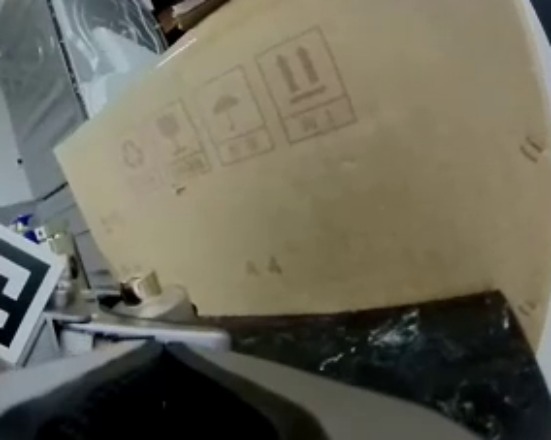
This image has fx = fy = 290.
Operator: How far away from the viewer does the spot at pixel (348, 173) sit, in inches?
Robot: 8.7
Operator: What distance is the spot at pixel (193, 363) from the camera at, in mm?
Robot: 89
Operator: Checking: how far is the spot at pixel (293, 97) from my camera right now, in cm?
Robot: 20.5
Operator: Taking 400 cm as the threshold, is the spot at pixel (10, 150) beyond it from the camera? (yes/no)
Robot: No.
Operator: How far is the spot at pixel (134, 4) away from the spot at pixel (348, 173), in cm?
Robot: 123.0
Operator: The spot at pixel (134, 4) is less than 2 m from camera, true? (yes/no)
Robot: Yes.
